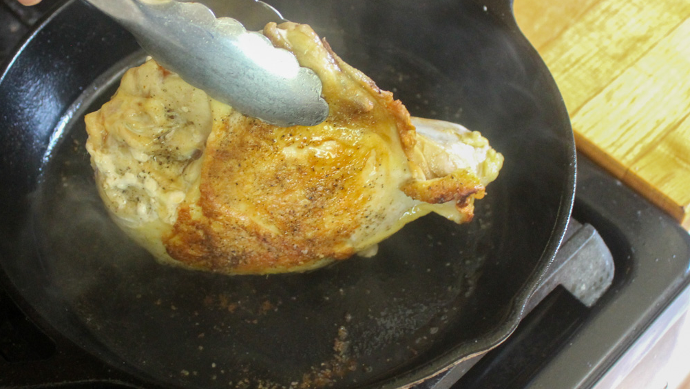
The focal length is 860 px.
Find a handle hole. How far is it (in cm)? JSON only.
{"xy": [0, 316], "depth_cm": 45.1}
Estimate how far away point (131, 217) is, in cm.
43.5
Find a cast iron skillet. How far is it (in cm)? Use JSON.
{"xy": [277, 314], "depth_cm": 45.0}
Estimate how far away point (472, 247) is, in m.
0.47
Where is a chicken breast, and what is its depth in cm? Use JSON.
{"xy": [277, 172], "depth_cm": 41.2}
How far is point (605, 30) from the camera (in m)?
0.53
